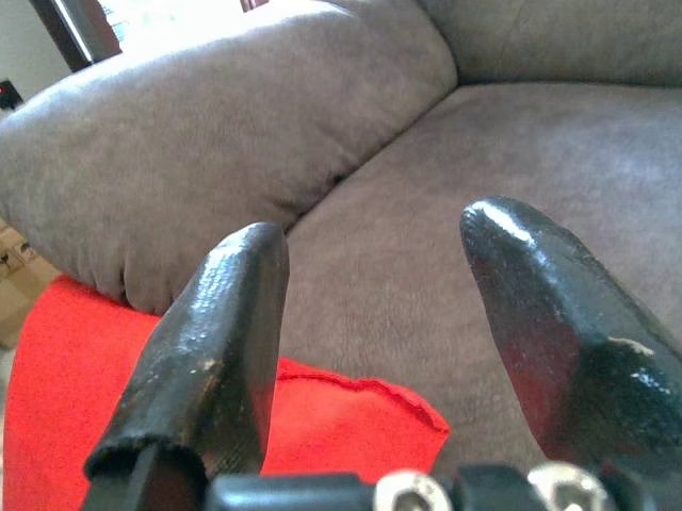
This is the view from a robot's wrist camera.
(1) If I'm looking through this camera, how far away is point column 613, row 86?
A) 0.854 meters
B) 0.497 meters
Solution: B)
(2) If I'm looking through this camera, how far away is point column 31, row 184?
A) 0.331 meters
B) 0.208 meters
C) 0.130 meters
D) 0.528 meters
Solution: A)
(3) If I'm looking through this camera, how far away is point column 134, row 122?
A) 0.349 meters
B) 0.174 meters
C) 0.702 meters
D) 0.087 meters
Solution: A)
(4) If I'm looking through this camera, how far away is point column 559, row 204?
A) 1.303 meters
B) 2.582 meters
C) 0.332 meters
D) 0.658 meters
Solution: C)
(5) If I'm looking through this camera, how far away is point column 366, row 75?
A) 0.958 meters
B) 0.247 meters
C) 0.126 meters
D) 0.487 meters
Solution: D)
